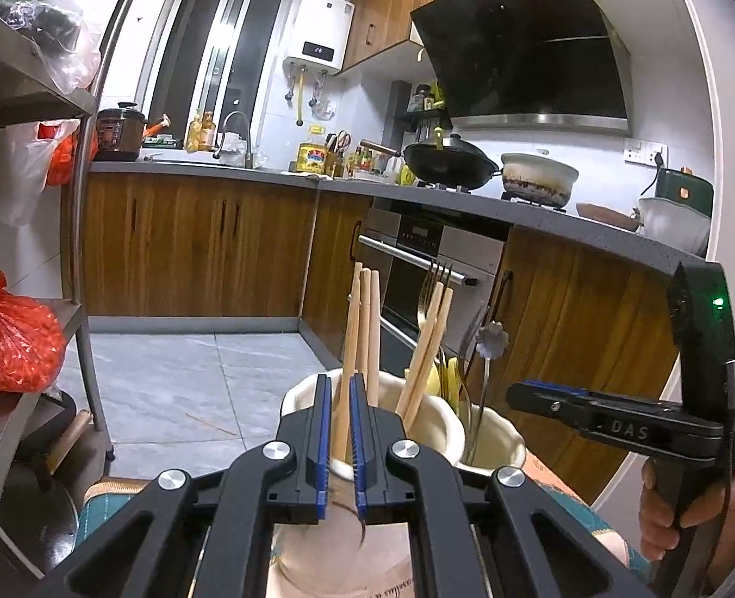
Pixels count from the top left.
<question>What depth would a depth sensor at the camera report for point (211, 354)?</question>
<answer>132.5 cm</answer>
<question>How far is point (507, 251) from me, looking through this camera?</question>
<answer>66.0 cm</answer>
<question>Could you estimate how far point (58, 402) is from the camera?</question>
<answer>48.4 cm</answer>
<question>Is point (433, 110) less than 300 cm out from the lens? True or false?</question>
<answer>True</answer>
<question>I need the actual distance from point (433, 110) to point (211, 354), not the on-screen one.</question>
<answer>156.6 cm</answer>
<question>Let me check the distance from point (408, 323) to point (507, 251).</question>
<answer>38.3 cm</answer>
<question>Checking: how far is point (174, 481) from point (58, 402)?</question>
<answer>80.0 cm</answer>
